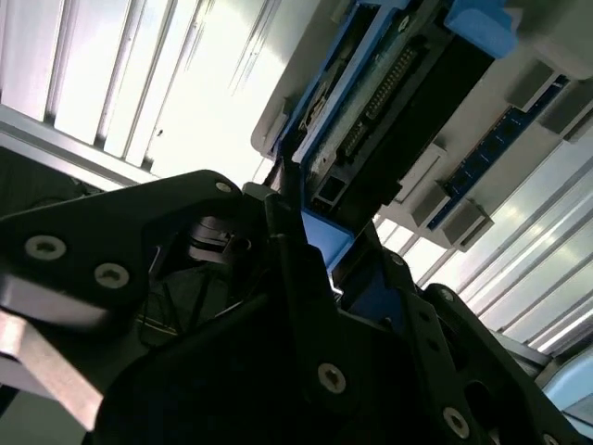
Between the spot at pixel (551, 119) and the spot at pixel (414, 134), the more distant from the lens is the spot at pixel (551, 119).
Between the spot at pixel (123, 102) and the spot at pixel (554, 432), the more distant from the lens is the spot at pixel (123, 102).
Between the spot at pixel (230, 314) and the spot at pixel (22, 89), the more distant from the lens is the spot at pixel (22, 89).
